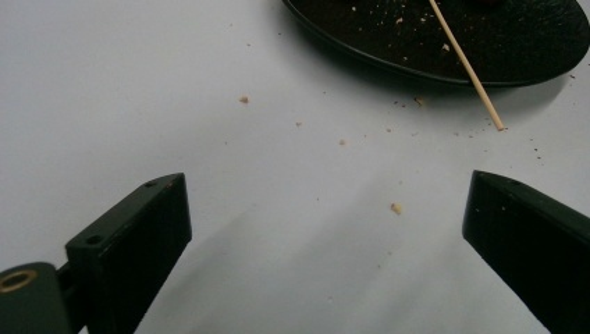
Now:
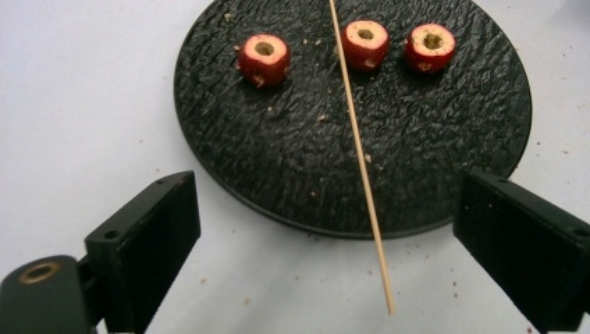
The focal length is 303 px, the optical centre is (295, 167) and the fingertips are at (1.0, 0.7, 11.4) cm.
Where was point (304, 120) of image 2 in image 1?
[383, 17]
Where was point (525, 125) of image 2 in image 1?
[583, 36]
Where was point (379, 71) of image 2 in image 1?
[444, 1]
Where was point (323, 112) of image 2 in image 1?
[399, 17]
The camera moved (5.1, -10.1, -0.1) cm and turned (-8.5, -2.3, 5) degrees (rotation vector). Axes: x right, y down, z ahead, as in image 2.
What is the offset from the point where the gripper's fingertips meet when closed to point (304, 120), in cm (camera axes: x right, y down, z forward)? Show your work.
Match in image 1: (383, 17)
Lens distortion: small
Corrected for the turn = (383, 17) rotated by (8.5, 2.3, -5) degrees = (388, -55)
Shift in y = -55 - 120 = -175 px
Pixels from centre = -55 - 167 = -222 px
Depth = (focal length · move down - pixels from centre · move ahead) / shift = (303 · (-10.1) - (-222) · (-0.1)) / (-175) = (-3060.3 - 22.2) / (-175) = -3082.5 / (-175) = 17.6 cm
Right of the camera = (x - centre x) · depth / focal length = (304 - 295) · 17.6 / 303 = 0.5 cm
Down from the camera = (y - centre y) · depth / focal length = (120 - 167) · 17.6 / 303 = -2.7 cm
From the fingertips = (right, down, depth) - fingertips = (0.5, -2.7, 17.6) - (1.0, 0.7, 11.4) = (-0.5, -3.4, 6.2) cm
Between the fingers? no
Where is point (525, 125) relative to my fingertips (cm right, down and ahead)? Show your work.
Match in image 1: (583, 36)
Lens distortion: small
Corrected for the turn = (583, 36) rotated by (8.5, 2.3, -5) degrees = (619, -58)
Shift in y = -58 - 125 = -183 px
Pixels from centre = -58 - 167 = -225 px
Depth = (focal length · move down - pixels from centre · move ahead) / shift = (303 · (-10.1) - (-225) · (-0.1)) / (-183) = (-3060.3 - 22.5) / (-183) = -3082.8 / (-183) = 16.8 cm
Right of the camera ≈ 12.9 cm
Down from the camera ≈ -2.3 cm
From the fingertips = (right, down, depth) - fingertips = (12.9, -2.3, 16.8) - (1.0, 0.7, 11.4) = (11.9, -3.0, 5.4) cm
Between the fingers? no
